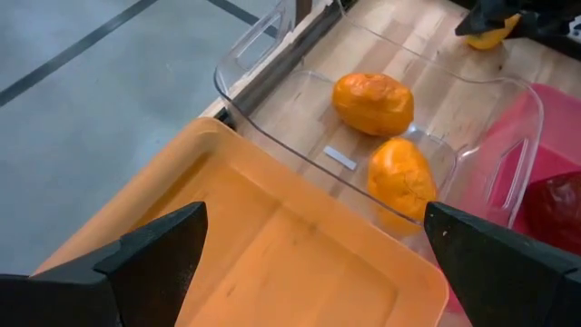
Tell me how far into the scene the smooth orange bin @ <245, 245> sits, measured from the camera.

28.5 cm

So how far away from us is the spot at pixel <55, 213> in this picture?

111.5 cm

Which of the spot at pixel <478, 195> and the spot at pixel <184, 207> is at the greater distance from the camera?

the spot at pixel <478, 195>

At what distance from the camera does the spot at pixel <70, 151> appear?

122.6 cm

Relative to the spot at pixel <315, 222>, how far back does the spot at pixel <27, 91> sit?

103.5 cm

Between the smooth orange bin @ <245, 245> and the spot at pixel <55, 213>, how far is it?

120.1 cm

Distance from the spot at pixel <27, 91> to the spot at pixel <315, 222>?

166.1 cm

